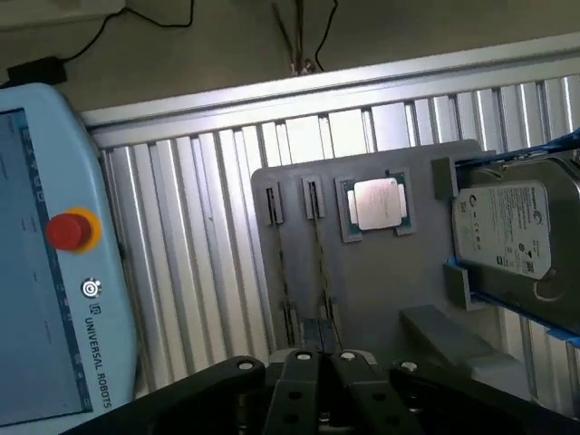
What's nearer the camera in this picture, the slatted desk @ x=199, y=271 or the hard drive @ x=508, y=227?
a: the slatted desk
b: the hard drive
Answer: b
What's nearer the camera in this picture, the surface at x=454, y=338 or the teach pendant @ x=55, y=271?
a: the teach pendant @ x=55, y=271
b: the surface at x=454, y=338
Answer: b
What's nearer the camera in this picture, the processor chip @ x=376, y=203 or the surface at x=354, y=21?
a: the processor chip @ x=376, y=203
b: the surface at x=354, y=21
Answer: a
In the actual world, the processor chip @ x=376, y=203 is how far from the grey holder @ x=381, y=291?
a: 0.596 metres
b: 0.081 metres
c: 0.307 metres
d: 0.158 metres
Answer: b
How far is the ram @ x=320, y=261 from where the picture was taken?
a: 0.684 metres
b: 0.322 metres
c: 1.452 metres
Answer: b
